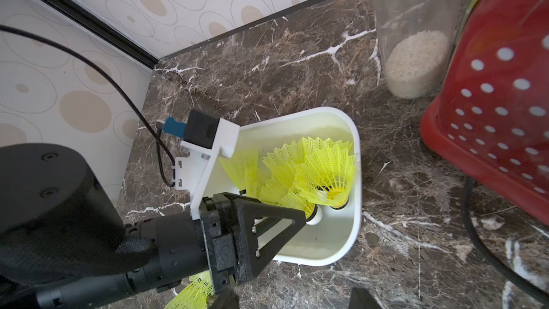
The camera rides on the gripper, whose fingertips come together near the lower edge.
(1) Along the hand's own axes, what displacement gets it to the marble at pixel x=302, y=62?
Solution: right: 0.011 m, up: 0.099 m, forward: 0.335 m
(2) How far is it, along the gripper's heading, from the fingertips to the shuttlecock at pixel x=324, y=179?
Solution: about 0.156 m
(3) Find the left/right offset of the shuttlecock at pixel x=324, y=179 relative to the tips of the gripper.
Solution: right: 0.034 m
